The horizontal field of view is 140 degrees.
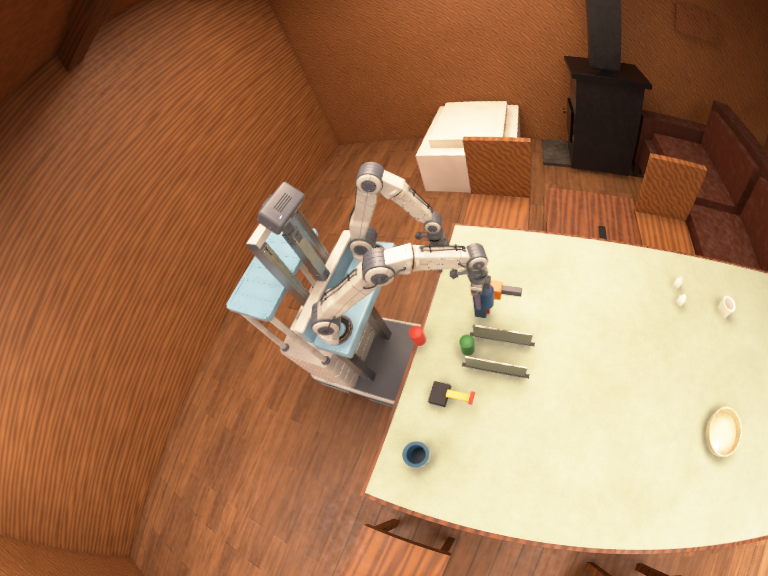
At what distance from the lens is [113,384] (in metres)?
1.873

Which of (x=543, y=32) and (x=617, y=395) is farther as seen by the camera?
(x=543, y=32)

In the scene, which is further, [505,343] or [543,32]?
[543,32]

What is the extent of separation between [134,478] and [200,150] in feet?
10.580

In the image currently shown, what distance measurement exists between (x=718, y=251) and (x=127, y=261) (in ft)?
14.220

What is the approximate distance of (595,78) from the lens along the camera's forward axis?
5.803 feet

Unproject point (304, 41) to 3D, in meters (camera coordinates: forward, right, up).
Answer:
(2.929, -0.970, 3.009)

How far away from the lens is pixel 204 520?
5.952 feet

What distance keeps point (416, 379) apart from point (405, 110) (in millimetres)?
3404

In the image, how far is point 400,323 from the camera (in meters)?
2.107

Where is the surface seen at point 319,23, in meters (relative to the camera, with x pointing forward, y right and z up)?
(2.676, -0.745, 3.054)

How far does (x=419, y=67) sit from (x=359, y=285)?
3.185 meters

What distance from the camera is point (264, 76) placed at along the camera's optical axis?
9.286ft

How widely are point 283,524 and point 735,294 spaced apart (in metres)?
3.120

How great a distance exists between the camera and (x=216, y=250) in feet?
9.206

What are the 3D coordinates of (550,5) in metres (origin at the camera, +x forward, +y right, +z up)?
(1.773, 1.542, 2.617)

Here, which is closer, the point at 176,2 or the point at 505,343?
the point at 505,343

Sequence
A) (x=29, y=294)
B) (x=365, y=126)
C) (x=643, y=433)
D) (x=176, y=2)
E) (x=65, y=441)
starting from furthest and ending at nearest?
1. (x=365, y=126)
2. (x=176, y=2)
3. (x=65, y=441)
4. (x=29, y=294)
5. (x=643, y=433)

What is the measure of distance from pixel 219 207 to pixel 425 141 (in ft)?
7.050

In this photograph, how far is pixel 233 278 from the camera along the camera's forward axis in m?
3.053

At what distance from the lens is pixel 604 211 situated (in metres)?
1.786

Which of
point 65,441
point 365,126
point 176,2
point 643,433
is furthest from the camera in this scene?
point 365,126

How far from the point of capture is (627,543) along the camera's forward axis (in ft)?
2.022
